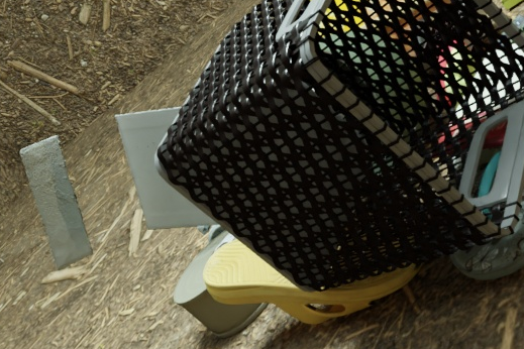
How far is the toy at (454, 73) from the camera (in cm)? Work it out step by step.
Edges: (454, 40), (456, 103)
Actual size: about 7.9 cm
Apparent size = sqrt((456 - 454)^2 + (103 - 40)^2) = 63 px
Focal length: about 930 px
Depth = focal length * actual size / apparent size = 930 * 7.9 / 63 = 116.6 cm
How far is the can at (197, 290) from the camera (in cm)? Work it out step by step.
Edges: (192, 259), (259, 315)
Actual size: about 11.2 cm
Apparent size = sqrt((259 - 192)^2 + (315 - 259)^2) = 87 px
Depth = focal length * actual size / apparent size = 930 * 11.2 / 87 = 119.7 cm
